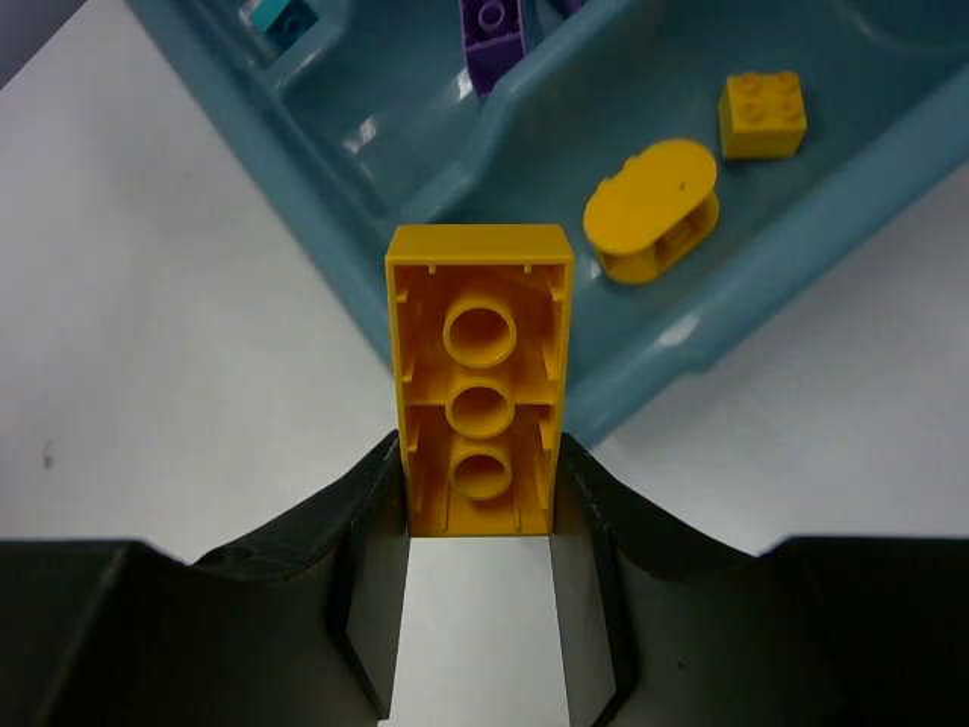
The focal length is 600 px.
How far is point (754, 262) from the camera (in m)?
0.194
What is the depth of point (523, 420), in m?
0.125
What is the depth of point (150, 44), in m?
0.425
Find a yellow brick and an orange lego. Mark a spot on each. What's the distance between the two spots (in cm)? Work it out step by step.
Yellow brick: pixel (762, 105), depth ≈ 26.3 cm
Orange lego: pixel (479, 294), depth ≈ 10.8 cm
Difference in the image plane ≈ 16.2 cm
Depth difference = 26.3 - 10.8 = 15.5 cm
Total distance = sqrt(difference in the image plane^2 + depth difference^2) = sqrt(16.2^2 + 15.5^2) = 22.4 cm
